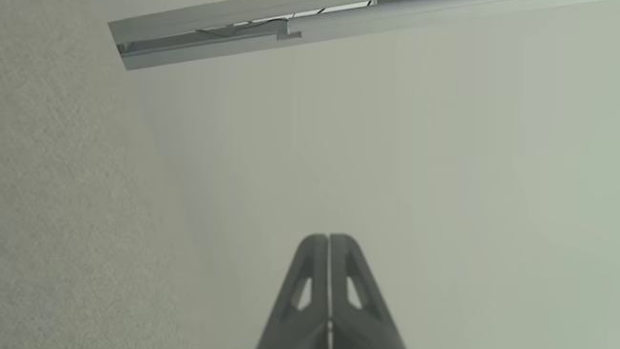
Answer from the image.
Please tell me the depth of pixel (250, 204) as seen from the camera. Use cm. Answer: 80.2
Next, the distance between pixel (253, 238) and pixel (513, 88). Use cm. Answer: 49.2
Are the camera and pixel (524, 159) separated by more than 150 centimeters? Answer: No.
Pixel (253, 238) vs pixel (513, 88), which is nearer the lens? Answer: pixel (513, 88)
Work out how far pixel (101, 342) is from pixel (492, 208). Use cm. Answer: 68.0
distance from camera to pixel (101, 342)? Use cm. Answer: 25.1
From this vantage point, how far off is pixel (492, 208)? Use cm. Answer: 78.5
